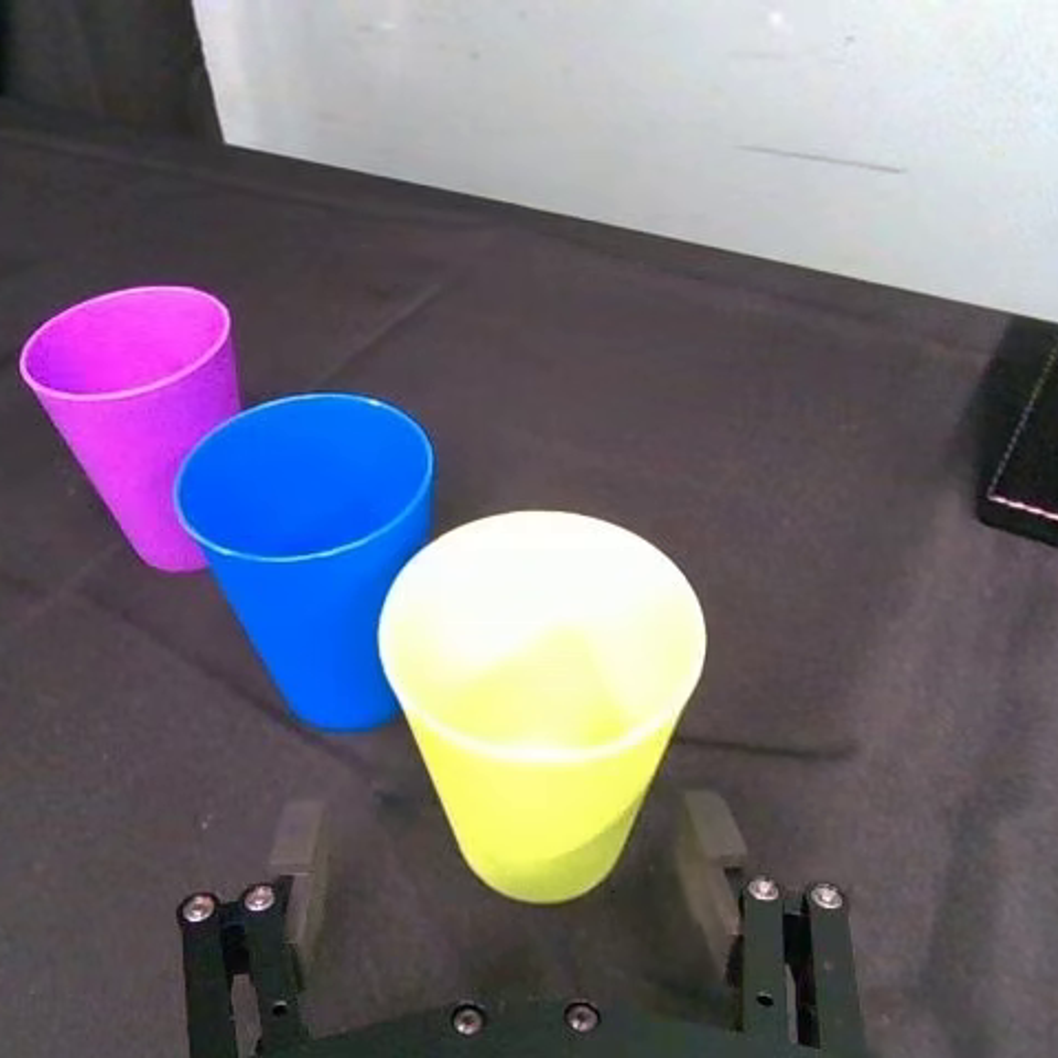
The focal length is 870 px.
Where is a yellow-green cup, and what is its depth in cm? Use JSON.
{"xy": [543, 640], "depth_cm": 21.4}
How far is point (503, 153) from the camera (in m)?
0.803
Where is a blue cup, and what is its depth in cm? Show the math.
Pixel: (303, 494)
Edges: (273, 675), (321, 392)
Size in pixels = √((321 - 273)² + (675 - 392)²) = 287 px
Real size ≈ 7.7 cm
Depth = focal length · real size / size in pixels = 870 · 7.7 / 287 = 23.3 cm
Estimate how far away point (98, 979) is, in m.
0.208
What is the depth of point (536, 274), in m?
0.445
